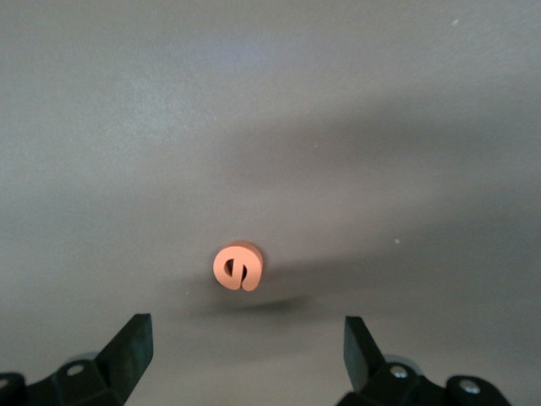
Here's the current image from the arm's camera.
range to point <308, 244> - 6.9 in
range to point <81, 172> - 6.8 in
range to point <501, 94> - 5.9 in
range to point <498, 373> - 7.3 in
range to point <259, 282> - 7.1 in
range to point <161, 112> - 6.4 in
